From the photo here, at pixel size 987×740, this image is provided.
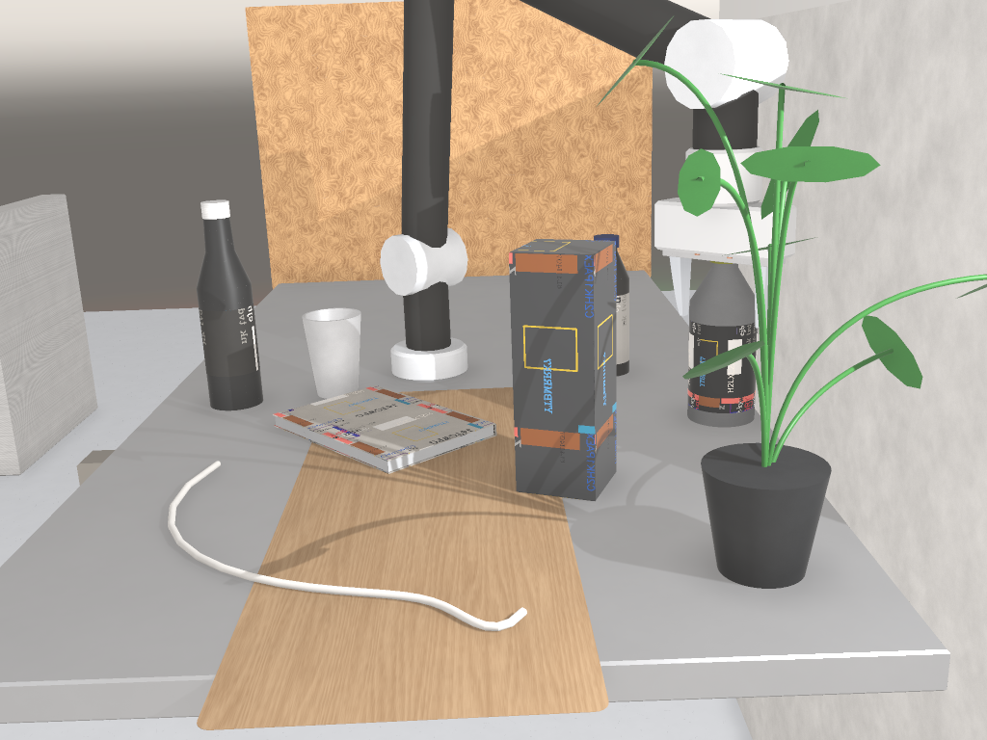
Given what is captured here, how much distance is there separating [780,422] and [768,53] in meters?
0.330

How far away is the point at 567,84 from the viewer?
1.768 meters

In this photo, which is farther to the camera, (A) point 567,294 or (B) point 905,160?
(B) point 905,160

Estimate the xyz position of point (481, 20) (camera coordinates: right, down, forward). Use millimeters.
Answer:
(-20, -594, 1738)

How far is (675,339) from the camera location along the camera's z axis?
54.45 inches

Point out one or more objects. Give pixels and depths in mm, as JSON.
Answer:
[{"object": "cup", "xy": [333, 349], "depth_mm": 1158}, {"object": "bottle", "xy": [226, 317], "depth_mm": 1124}]

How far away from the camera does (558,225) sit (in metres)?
1.837

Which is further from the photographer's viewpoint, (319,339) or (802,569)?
(319,339)

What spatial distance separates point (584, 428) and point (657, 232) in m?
0.206

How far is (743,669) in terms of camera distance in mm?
640

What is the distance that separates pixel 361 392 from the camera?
3.789ft

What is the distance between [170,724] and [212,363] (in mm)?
1082

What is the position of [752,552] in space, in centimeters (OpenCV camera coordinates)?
(18.0, 12.7, 71.1)

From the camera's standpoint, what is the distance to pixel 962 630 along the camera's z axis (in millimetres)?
970

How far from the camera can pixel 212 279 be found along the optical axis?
111.6 cm

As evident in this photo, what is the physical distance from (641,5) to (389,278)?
467mm

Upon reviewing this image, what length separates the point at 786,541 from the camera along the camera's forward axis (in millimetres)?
704

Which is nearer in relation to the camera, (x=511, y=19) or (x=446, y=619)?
(x=446, y=619)
